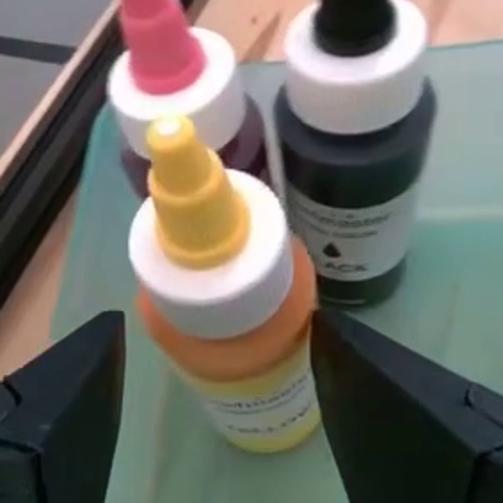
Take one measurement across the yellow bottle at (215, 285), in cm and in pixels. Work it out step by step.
Real size ≈ 3.4 cm
Edge pixels: (137, 299), (312, 269)
Size in the image = √((312 - 137)² + (299 - 269)²) = 178 px
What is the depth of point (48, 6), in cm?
171.9
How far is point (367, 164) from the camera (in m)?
0.114
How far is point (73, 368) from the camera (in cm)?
7.9
